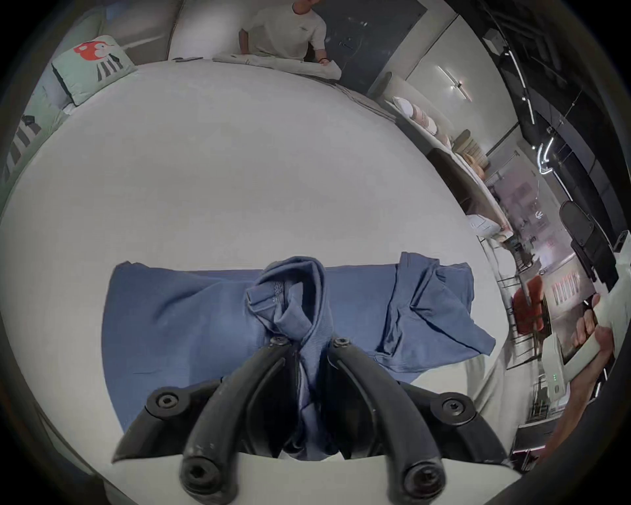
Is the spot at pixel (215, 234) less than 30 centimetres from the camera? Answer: Yes.
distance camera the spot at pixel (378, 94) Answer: 196.2 centimetres.
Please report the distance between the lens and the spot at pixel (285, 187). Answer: 21.4 centimetres.
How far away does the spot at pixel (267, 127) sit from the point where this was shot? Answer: 27.2 centimetres.
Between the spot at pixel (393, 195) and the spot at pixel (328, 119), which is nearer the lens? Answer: The spot at pixel (393, 195).
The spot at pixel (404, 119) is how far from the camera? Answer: 168.2 centimetres.
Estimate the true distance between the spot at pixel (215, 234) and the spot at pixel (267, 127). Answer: 23.5 centimetres.
